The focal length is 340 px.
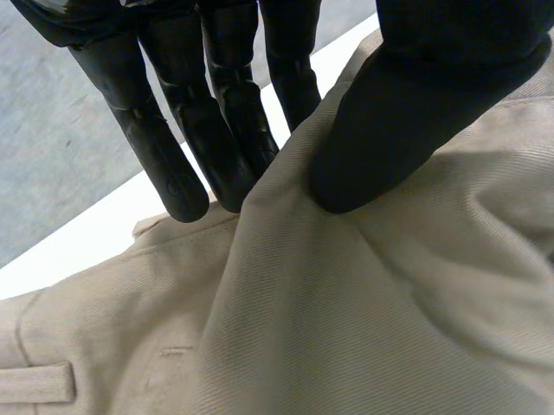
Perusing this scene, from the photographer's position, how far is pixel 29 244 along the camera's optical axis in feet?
1.777

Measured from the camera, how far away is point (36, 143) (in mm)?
512

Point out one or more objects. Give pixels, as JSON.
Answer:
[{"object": "beige cloth", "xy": [347, 302]}]

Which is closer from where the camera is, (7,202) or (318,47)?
(7,202)

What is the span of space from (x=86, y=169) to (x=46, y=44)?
0.188 metres

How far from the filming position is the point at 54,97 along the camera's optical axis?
50.8 centimetres

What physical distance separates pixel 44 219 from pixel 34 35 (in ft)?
0.896

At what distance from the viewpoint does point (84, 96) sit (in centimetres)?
52.7

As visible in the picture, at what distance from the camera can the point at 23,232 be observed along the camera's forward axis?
0.533 m

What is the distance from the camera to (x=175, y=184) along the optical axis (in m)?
0.125

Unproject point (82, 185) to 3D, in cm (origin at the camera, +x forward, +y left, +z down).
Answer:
(55.8, 32.3, -4.1)

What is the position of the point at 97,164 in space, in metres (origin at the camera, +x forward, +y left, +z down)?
(0.561, 0.300, -0.076)

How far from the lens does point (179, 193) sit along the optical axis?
0.411 feet

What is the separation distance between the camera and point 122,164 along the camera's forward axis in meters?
0.580

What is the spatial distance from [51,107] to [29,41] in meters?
0.091

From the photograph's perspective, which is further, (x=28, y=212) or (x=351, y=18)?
(x=351, y=18)

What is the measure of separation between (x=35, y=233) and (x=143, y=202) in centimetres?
24.0

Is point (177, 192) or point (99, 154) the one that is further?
point (99, 154)
